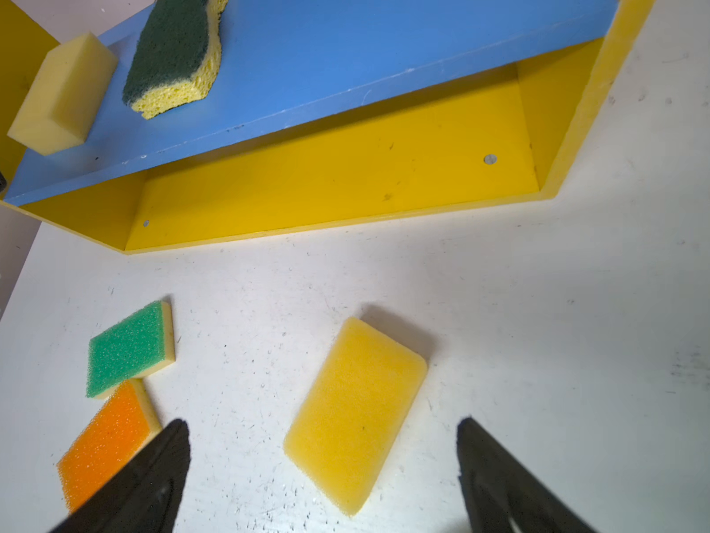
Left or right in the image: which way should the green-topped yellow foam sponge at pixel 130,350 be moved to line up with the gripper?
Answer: right
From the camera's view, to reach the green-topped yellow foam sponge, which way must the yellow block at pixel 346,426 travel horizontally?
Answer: left
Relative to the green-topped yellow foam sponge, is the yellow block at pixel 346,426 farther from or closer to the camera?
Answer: closer
